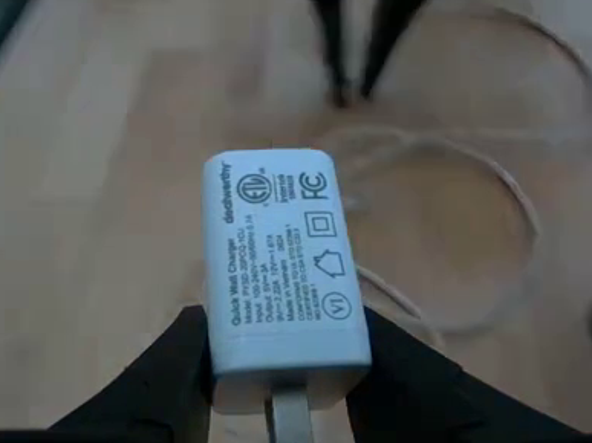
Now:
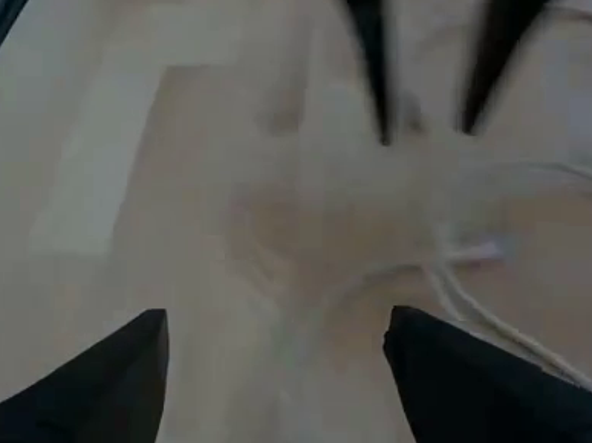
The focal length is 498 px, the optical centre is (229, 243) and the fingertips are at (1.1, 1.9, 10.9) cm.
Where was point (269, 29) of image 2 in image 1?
[237, 19]
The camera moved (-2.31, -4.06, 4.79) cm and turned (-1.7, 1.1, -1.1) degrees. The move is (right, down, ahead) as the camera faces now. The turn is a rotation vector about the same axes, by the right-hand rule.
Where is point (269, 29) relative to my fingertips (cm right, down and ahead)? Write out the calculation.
In image 1: (237, 19)
Lens distortion: small
Without the rotation = (237, 19) rotated by (1.7, -1.1, 1.1) degrees = (232, 1)
Shift in x = 232 - 269 = -37 px
Pixels from centre = 232 - 229 = 3 px
Depth = (focal length * move right - pixels from centre * move ahead) / shift = (498 * (-2.31) - 3 * 4.79) / (-37) = (-1150.38 - 14.37) / (-37) = -1164.75 / (-37) = 31.5 cm
Right of the camera = (x - centre x) * depth / focal length = (269 - 229) * 31.5 / 498 = 2.5 cm
Down from the camera = (y - centre y) * depth / focal length = (29 - 243) * 31.5 / 498 = -13.5 cm
Offset = (right, down, depth) - fingertips = (2.5, -13.5, 31.5) - (1.1, 1.9, 10.9) = (1.4, -15.4, 20.6) cm
Between the fingers? no
